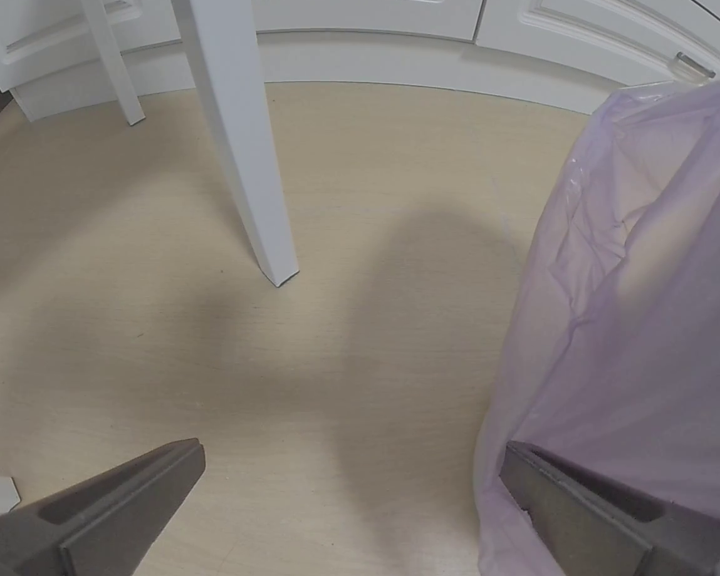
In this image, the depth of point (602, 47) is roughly 34.3 cm.
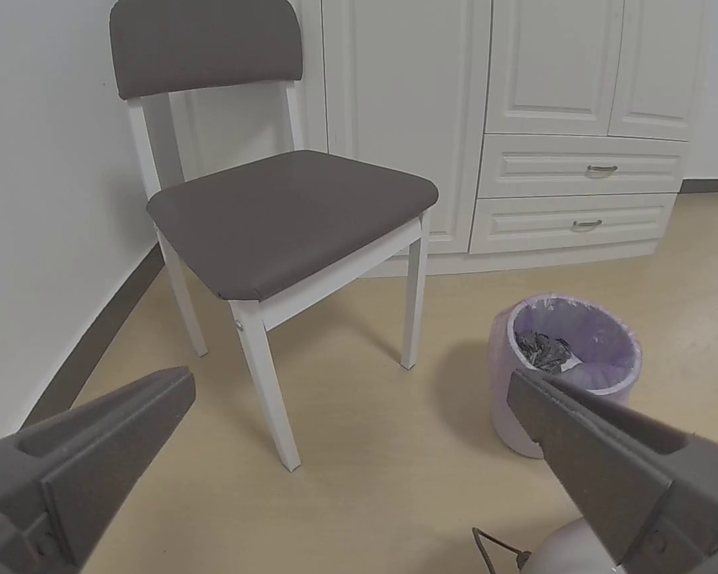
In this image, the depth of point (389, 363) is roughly 81.3 cm.
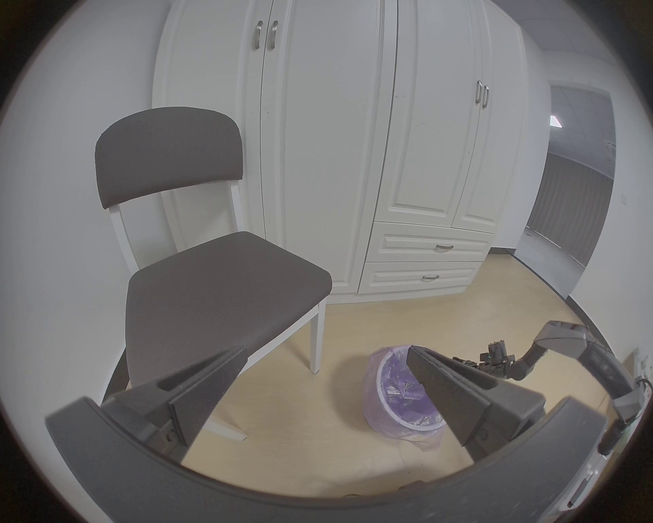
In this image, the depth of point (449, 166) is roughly 54.6 cm.
